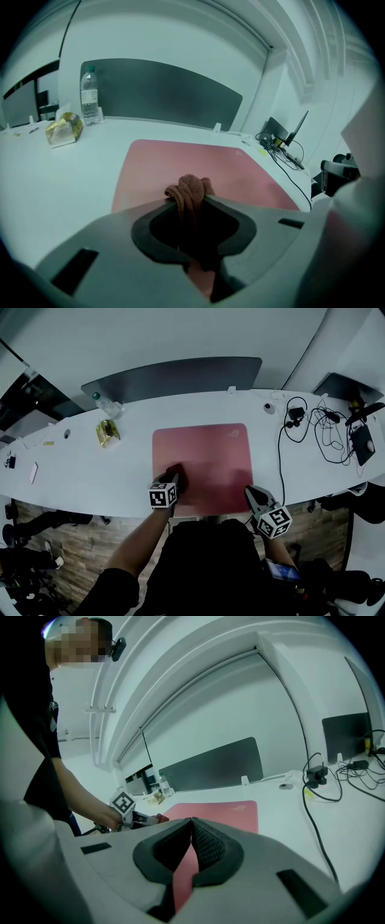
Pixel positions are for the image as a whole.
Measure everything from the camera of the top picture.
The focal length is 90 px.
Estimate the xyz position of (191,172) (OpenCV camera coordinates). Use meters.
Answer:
(-0.002, 0.044, 0.195)

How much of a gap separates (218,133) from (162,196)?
0.456 m

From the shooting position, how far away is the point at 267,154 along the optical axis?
46.2 cm

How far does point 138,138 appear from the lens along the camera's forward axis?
249 mm

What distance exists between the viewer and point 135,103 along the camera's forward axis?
1.012ft

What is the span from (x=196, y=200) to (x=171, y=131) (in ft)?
1.007

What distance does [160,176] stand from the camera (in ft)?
0.544

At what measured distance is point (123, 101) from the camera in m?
0.285

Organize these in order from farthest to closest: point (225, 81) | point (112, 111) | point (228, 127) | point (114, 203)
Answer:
point (225, 81), point (228, 127), point (112, 111), point (114, 203)

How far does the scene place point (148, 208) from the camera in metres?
0.073

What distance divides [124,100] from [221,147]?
43.8 centimetres

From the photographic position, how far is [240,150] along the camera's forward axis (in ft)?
1.274

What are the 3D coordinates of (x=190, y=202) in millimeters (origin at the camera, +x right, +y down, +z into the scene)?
(-2, 56, 97)

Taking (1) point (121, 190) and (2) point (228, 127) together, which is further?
(2) point (228, 127)

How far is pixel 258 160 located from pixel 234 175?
9.44 inches

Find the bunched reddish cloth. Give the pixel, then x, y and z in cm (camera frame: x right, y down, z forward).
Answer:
[189, 186], at (-0.3, 4.0, 10.6)

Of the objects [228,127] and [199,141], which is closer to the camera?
[199,141]

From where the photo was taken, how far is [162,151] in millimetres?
229
